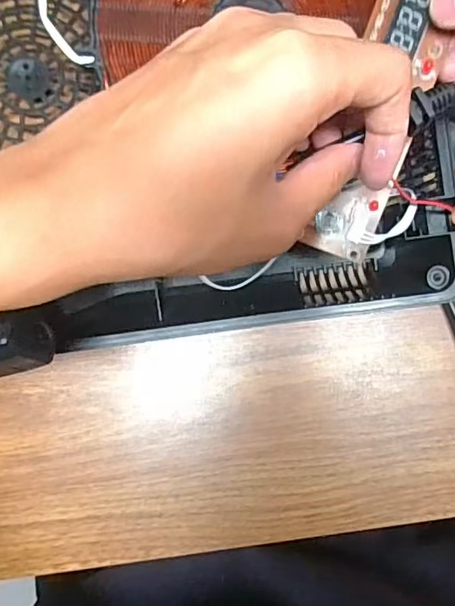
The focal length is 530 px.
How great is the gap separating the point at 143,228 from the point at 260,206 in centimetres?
4.0

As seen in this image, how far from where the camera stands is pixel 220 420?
0.33 metres

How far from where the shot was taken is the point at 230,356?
33.1 cm

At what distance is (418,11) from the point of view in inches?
9.44

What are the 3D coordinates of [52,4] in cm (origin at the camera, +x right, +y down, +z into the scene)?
(-9.8, -17.1, 33.2)

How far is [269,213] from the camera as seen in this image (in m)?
0.19

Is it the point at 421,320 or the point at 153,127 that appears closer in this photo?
the point at 153,127

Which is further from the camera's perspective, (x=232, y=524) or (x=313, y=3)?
(x=232, y=524)

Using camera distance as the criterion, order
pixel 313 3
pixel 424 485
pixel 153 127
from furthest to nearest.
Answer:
1. pixel 424 485
2. pixel 313 3
3. pixel 153 127

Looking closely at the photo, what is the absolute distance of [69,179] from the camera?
16.3cm

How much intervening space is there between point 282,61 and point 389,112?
0.180 ft

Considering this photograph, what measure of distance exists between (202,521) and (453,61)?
28.9 centimetres

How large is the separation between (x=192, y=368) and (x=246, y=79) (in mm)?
204

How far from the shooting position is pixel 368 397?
32.6cm

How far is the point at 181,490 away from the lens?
0.33 meters

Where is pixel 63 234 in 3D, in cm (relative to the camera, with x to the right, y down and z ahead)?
(-4.6, -1.9, 16.3)

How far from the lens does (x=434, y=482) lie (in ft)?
1.05

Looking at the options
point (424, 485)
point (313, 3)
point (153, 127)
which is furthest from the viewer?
point (424, 485)

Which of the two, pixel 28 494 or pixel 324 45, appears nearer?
pixel 324 45

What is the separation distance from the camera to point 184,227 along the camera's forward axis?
170 mm

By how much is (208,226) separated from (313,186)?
2.10 inches

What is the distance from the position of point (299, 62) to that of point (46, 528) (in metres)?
0.30

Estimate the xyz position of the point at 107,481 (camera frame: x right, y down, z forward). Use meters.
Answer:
(-0.072, 0.110, 0.333)
